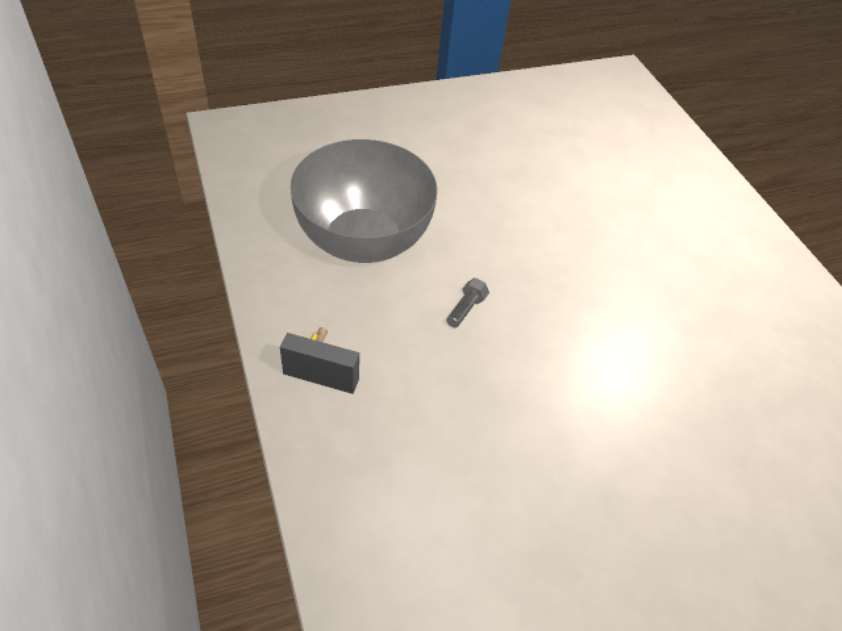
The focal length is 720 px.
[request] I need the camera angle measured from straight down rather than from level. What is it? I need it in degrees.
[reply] 39°
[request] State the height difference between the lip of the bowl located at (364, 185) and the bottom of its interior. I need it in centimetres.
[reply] 10 centimeters
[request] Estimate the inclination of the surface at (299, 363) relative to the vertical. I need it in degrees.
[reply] 0°
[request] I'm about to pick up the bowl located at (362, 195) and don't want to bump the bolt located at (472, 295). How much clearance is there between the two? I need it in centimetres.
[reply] 9 centimeters
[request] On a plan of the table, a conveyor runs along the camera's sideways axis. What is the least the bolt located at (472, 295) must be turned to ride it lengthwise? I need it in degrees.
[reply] 59°
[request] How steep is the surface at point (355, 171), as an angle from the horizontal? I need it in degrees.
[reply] 64°
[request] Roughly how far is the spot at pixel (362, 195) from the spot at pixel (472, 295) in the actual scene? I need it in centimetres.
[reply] 26 centimeters
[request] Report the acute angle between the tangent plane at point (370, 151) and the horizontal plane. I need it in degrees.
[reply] 85°
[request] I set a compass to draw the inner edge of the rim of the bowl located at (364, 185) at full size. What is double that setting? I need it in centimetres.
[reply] 20 centimeters
